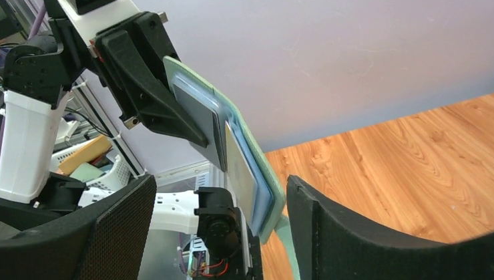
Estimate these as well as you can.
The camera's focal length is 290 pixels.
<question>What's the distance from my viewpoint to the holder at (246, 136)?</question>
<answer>0.192 m</answer>
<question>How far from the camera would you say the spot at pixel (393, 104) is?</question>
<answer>0.767 m</answer>
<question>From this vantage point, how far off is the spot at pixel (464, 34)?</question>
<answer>0.677 m</answer>
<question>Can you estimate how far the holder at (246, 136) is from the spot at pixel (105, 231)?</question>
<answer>0.118 m</answer>
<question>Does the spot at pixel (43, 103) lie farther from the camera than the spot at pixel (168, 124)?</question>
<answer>Yes</answer>
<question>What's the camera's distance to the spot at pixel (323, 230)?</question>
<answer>0.090 m</answer>
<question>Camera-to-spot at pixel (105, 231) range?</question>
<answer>0.088 m</answer>
